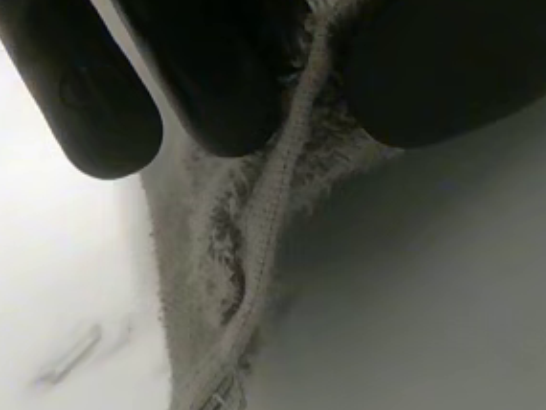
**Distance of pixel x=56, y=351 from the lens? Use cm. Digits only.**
17.4

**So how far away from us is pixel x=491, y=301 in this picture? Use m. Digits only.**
0.124

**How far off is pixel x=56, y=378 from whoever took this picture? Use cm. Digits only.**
16.8

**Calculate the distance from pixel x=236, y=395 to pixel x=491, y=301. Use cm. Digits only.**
4.8

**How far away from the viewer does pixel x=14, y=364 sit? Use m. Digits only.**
0.179

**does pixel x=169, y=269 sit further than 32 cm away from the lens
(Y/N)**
N

